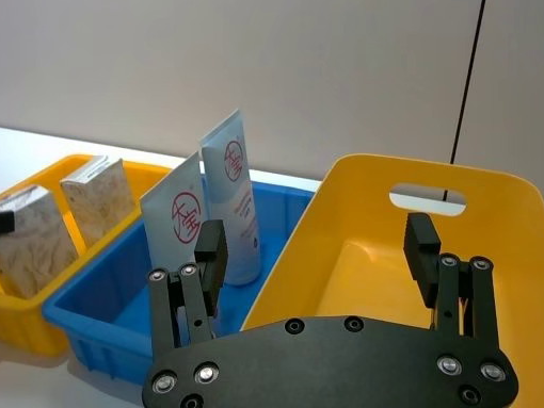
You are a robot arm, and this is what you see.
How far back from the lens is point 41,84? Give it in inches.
Its depth is about 28.6 in.
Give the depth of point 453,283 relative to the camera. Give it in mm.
Estimated at 144 mm.
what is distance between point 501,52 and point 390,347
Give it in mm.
They're about 425 mm apart.
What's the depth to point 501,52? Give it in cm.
About 42.3 cm from the camera.
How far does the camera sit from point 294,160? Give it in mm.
615 mm from the camera.
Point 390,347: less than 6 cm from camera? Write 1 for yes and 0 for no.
0
